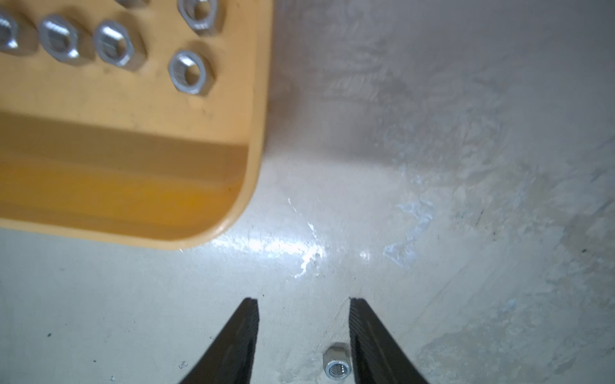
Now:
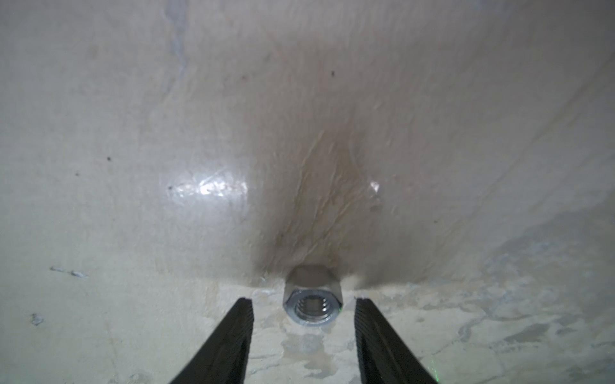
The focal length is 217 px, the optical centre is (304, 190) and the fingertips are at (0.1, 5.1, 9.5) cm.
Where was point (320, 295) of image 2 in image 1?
[341, 363]
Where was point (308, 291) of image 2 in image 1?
[336, 362]
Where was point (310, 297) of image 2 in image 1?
[336, 364]
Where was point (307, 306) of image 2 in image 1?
[333, 370]
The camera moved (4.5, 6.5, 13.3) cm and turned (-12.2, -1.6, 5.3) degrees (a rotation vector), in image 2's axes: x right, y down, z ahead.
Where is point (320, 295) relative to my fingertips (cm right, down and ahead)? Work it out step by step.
Match in image 1: (341, 363)
Lens distortion: small
With the camera's turn undone = (341, 363) rotated by (12.2, 1.6, -5.3) degrees = (354, 295)
Disparity in x = 354 − 320 = 34 px
Pixels from centre = 354 − 304 = 50 px
Depth = (focal length × move right − pixels from centre × move ahead) / disparity = (217 × 4.5 − 50 × 13.3) / 34 = (976.5 − 665) / 34 = 311.5 / 34 = 9.2 cm
Right of the camera ≈ 0.7 cm
Down from the camera ≈ 4.2 cm
From the fingertips = (right, down, depth) − fingertips = (0.7, 4.2, 9.2) − (0.1, 5.1, 9.5) = (0.6, -0.9, -0.3) cm
If I closed now, would that point be between the fingertips? yes
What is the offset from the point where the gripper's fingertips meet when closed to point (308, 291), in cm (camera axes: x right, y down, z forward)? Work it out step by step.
Match in image 1: (336, 362)
Lens distortion: small
With the camera's turn undone = (336, 362) rotated by (12.2, 1.6, -5.3) degrees = (350, 294)
Disparity in x = 350 − 308 = 42 px
Pixels from centre = 350 − 304 = 46 px
Depth = (focal length × move right − pixels from centre × move ahead) / disparity = (217 × 4.5 − 46 × 13.3) / 42 = (976.5 − 611.8) / 42 = 364.7 / 42 = 8.7 cm
Right of the camera ≈ 0.2 cm
Down from the camera ≈ 3.8 cm
From the fingertips = (right, down, depth) − fingertips = (0.2, 3.8, 8.7) − (0.1, 5.1, 9.5) = (0.1, -1.3, -0.8) cm
If I closed now, would that point be between the fingertips? maybe
